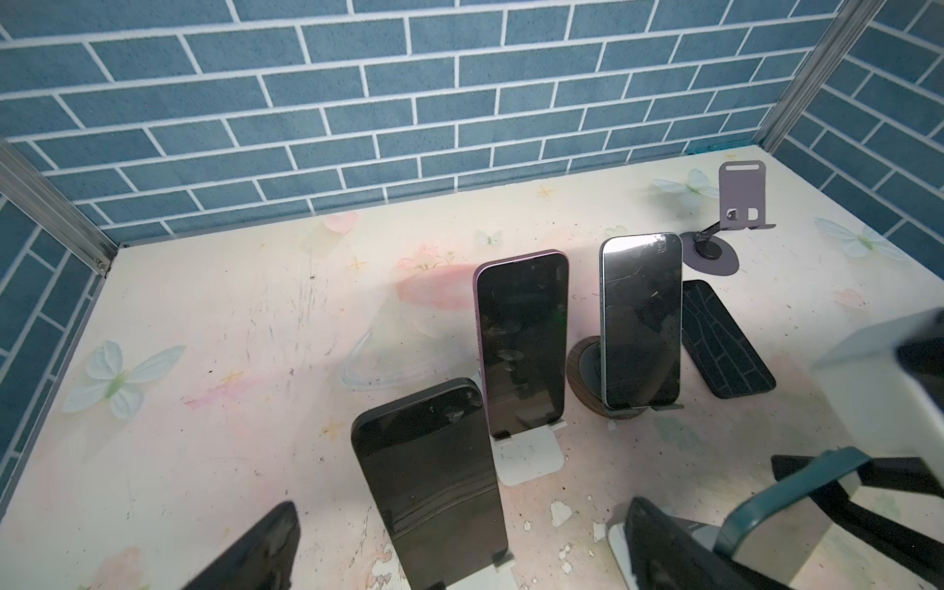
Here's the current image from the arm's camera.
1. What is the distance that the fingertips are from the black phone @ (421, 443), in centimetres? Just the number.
8.7
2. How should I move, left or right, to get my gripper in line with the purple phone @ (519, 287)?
right
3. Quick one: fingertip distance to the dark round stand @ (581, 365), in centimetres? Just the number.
29.5
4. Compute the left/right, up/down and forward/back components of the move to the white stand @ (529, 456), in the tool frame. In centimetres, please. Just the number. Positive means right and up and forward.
6.4, -16.5, 16.2
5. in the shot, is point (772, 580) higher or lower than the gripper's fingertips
lower
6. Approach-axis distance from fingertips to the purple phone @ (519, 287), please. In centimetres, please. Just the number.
15.5
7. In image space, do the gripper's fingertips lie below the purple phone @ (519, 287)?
yes
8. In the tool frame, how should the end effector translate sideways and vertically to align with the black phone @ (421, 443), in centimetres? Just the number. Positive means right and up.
-2.2, -5.0
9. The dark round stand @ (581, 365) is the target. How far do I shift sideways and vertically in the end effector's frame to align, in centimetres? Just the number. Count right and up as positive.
13.1, -12.0
